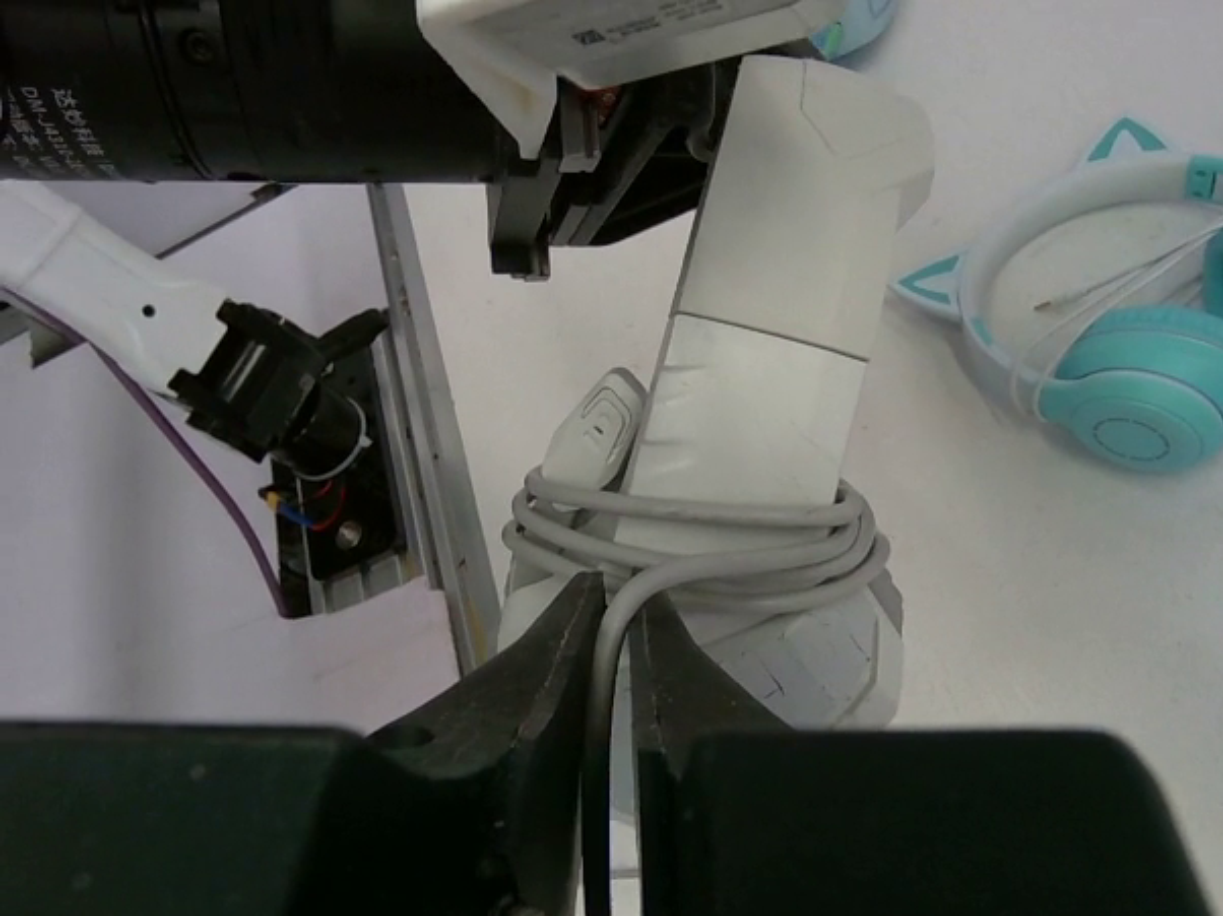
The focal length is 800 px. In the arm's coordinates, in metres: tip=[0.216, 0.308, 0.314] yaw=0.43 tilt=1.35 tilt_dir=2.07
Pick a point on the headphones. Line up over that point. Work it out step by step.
Headphones: at (1159, 384)
Going straight down, the gripper lands at: (806, 773)
Gap right in the image ≈ 0.177 m
Gap up in the image ≈ 0.149 m
Image right, in the arm's axes = (cos(yaw), sin(yaw)) = (cos(0.43), sin(0.43)) = (0.909, 0.417)
Image up, in the arm's axes = (-sin(yaw), cos(yaw)) = (-0.417, 0.909)
Move = gap right · image right + gap up · image up = 0.177 · (0.909, 0.417) + 0.149 · (-0.417, 0.909) = (0.099, 0.209) m
Goal = tip + move = (0.216, 0.308) + (0.099, 0.209) = (0.315, 0.517) m
Distance to move = √(0.099² + 0.209²) = 0.231 m
Lined up before moving (within 0.02 m)? 0.231 ≥ 0.02, so no
